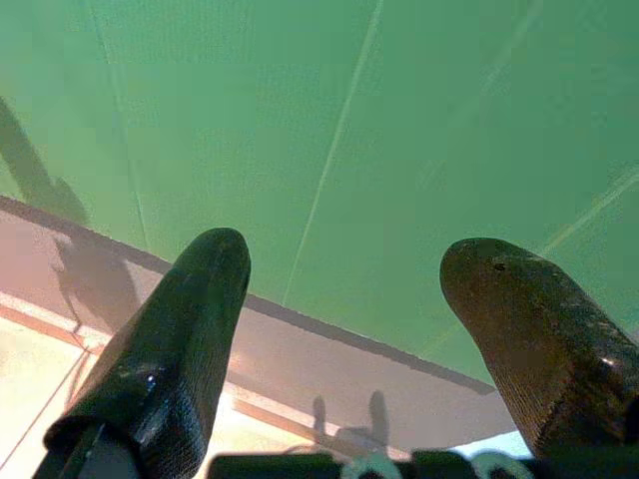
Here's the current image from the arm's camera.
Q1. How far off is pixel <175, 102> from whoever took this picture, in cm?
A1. Pixel <175, 102> sits about 18.6 centimetres away.

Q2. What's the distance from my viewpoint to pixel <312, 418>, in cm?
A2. About 57.6 centimetres.

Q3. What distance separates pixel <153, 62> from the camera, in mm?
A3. Around 173 millimetres.

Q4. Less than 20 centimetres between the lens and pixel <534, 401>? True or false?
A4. True.

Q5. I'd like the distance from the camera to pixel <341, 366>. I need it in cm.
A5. Maybe 37.5 centimetres.

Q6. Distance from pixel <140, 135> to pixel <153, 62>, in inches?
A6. Straight line: 1.9 inches.

